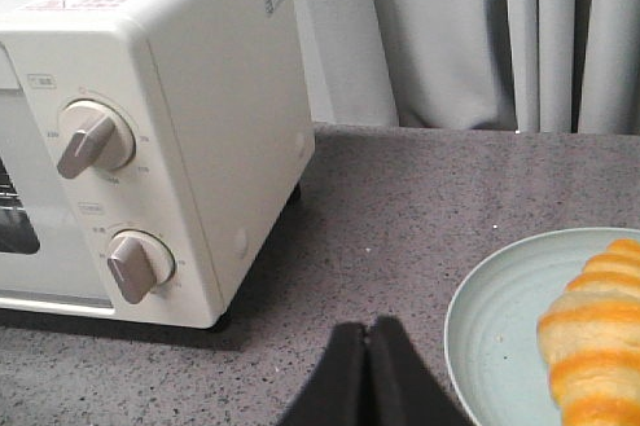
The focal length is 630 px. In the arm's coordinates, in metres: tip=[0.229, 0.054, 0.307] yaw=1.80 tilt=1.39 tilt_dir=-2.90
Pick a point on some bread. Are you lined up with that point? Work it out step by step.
Bread: pixel (621, 351)
Where the gripper would land if lowered vertically: below the image
Gap right in the image ≈ 0.102 m
Gap up in the image ≈ 0.135 m
Image right, in the arm's axes = (cos(yaw), sin(yaw)) = (cos(1.80), sin(1.80)) = (-0.227, 0.974)
Image up, in the arm's axes = (-sin(yaw), cos(yaw)) = (-0.974, -0.227)
Move = gap right × image right + gap up × image up = 0.102 × (-0.227, 0.974) + 0.135 × (-0.974, -0.227) = (-0.155, 0.069) m
New position = tip + move = (0.229, 0.054) + (-0.155, 0.069) = (0.074, 0.123) m
Length of the move = √((-0.155)² + 0.069²) = 0.170 m
Lined up (within 0.02 m)? 0.170 ≥ 0.02, so no
